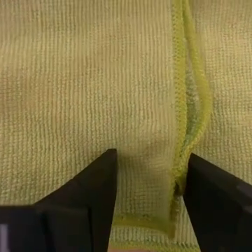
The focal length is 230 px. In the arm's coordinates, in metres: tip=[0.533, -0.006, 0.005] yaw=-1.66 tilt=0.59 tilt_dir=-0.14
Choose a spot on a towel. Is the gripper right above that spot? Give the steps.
Towel: at (54, 92)
Where the gripper would land: (144, 165)
Gap right in the image ≈ -0.048 m
Gap up in the image ≈ 0.038 m
Image right, in the arm's axes = (cos(yaw), sin(yaw)) = (cos(-1.66), sin(-1.66)) = (-0.089, -0.996)
Image up, in the arm's axes = (-sin(yaw), cos(yaw)) = (0.996, -0.089)
Move = gap right · image right + gap up · image up = -0.048 · (-0.089, -0.996) + 0.038 · (0.996, -0.089) = (0.042, 0.044) m
Goal = tip + move = (0.533, -0.006) + (0.042, 0.044) = (0.575, 0.038) m
Distance to move = √(0.042² + 0.044²) = 0.061 m
Lined up (within 0.02 m)? 0.061 ≥ 0.02, so no
